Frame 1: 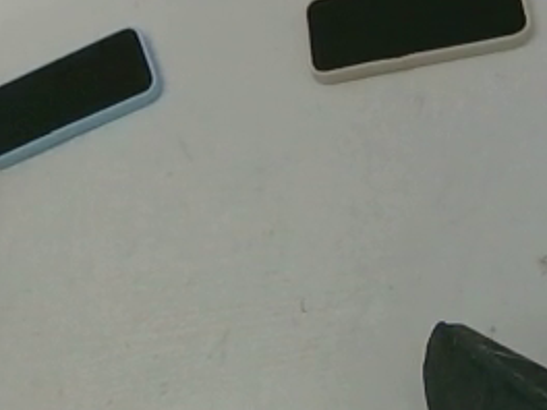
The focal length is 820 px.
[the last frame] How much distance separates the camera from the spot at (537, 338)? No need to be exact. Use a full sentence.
The spot at (537, 338) lies at roughly 47 cm from the camera.

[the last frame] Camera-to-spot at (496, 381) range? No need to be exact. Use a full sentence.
Seen from the camera, the spot at (496, 381) lies at a depth of 12 cm.

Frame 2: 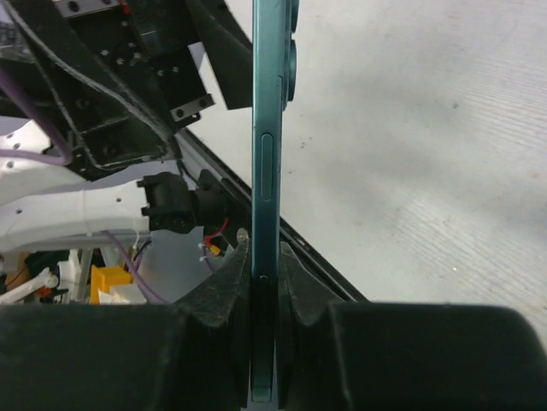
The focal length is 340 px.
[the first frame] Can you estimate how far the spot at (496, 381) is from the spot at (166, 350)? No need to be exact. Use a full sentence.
Measured in 3D, the distance from the spot at (166, 350) to the spot at (496, 381) is 41 cm.

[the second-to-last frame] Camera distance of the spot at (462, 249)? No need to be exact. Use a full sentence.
Along the camera's viewing axis, the spot at (462, 249) is 50 cm out.

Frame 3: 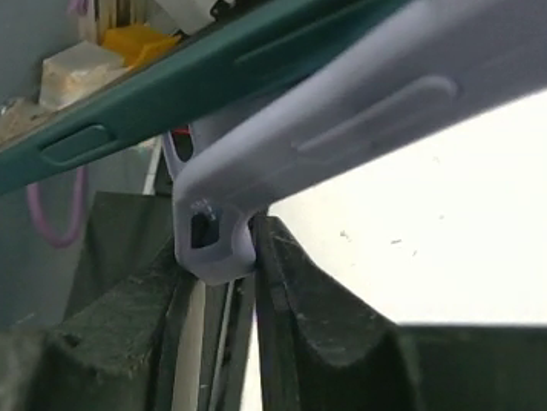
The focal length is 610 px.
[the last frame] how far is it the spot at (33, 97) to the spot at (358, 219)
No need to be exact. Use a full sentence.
The real-world distance between the spot at (33, 97) and the spot at (358, 219) is approximately 35 cm.

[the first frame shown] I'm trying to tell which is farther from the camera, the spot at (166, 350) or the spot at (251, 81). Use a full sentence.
Of the spot at (166, 350) and the spot at (251, 81), the camera is farther from the spot at (251, 81).

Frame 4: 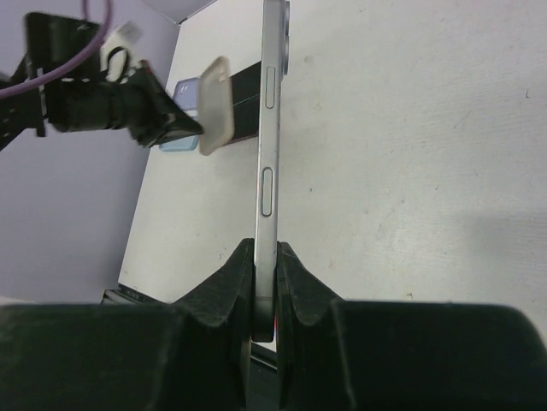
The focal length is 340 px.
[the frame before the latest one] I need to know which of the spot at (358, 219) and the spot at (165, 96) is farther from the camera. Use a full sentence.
Of the spot at (358, 219) and the spot at (165, 96), the one farther from the camera is the spot at (358, 219).

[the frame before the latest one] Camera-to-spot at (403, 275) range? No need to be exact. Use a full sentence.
Looking through the camera, the spot at (403, 275) is about 48 cm away.

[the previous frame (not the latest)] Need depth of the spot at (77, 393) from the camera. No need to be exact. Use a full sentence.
The distance from the camera to the spot at (77, 393) is 4 cm.

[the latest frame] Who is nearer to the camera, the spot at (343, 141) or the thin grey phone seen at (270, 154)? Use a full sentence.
In the depth comparison of the spot at (343, 141) and the thin grey phone seen at (270, 154), the closer one is the thin grey phone seen at (270, 154).

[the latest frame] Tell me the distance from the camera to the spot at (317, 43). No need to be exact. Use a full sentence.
The spot at (317, 43) is at a depth of 52 cm.

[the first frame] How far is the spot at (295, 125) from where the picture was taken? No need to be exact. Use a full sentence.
The camera is separated from the spot at (295, 125) by 58 cm.

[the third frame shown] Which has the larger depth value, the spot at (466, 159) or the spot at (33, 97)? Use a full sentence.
Of the spot at (466, 159) and the spot at (33, 97), the one farther from the camera is the spot at (33, 97).

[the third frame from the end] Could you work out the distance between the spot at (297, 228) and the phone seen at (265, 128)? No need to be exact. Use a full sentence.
The actual distance between the spot at (297, 228) and the phone seen at (265, 128) is close to 39 cm.

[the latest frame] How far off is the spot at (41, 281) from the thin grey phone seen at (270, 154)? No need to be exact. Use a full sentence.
Taking depth into account, the thin grey phone seen at (270, 154) and the spot at (41, 281) are 81 cm apart.

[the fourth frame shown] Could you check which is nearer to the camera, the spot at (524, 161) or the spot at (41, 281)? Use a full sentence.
Of the spot at (524, 161) and the spot at (41, 281), nearest the camera position is the spot at (524, 161).

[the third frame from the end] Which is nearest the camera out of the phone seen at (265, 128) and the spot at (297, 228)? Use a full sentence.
Looking at the phone seen at (265, 128) and the spot at (297, 228), the camera sits closer to the phone seen at (265, 128).

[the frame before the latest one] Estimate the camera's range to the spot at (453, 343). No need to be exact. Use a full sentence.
The z-distance from the camera to the spot at (453, 343) is 3 cm.

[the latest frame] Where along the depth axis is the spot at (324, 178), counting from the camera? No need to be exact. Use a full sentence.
The spot at (324, 178) is at a depth of 45 cm.

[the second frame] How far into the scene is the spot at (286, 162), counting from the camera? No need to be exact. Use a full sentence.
The distance between the lens and the spot at (286, 162) is 49 cm.

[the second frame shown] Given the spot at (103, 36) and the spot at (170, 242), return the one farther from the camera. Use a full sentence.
As for the spot at (103, 36) and the spot at (170, 242), the farther away is the spot at (170, 242).

